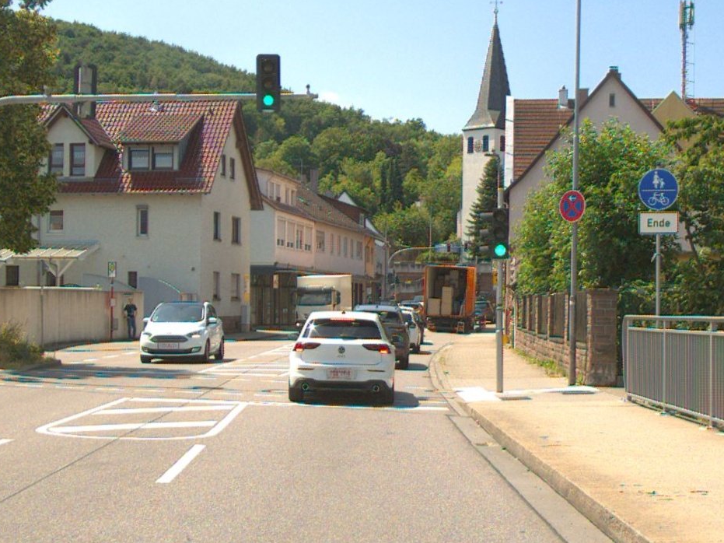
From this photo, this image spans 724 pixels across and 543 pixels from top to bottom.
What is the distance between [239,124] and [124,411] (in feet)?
166

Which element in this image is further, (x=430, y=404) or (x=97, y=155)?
(x=97, y=155)

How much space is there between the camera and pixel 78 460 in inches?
480

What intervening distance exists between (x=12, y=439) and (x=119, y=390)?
8.09 m

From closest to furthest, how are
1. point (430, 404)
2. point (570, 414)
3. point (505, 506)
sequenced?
point (505, 506), point (570, 414), point (430, 404)

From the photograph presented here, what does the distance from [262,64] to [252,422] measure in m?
8.85

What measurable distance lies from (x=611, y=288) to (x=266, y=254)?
5286cm

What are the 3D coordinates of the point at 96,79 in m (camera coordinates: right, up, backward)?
(-5.20, 3.57, -24.73)

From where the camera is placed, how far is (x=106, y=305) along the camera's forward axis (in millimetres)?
50722

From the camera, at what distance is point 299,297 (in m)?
69.2

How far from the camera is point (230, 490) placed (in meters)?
10.5

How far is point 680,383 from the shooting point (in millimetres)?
16831

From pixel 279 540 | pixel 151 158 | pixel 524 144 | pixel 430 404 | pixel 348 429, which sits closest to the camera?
pixel 279 540

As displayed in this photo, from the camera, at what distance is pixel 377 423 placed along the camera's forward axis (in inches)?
677

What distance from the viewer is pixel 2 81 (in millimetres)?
28711

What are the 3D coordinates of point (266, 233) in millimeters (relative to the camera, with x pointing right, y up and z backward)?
(-5758, 2132, -75637)

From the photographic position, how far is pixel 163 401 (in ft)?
64.8

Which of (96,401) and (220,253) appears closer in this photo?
(96,401)

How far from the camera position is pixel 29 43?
2896 centimetres

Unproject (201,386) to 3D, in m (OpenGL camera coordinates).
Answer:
(-3.03, -2.08, -23.78)

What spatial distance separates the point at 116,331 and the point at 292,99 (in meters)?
29.4

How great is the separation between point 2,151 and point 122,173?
117ft

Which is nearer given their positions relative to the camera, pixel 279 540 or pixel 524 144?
pixel 279 540
